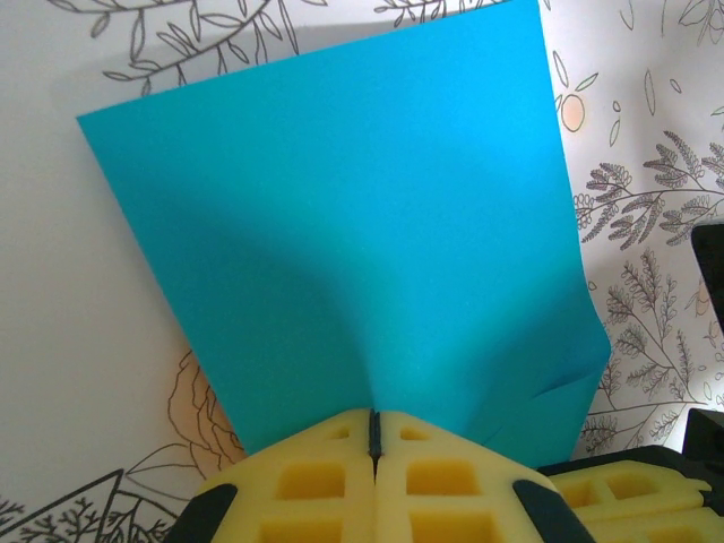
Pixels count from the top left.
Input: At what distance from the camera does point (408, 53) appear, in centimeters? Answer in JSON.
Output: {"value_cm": 8.4}
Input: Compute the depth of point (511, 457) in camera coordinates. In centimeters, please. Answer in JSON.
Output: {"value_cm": 11.9}
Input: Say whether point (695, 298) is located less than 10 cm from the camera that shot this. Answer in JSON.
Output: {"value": false}
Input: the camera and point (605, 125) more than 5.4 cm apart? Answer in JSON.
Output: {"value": true}
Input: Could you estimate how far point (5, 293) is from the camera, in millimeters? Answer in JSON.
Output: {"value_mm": 62}
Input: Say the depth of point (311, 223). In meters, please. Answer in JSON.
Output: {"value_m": 0.079}
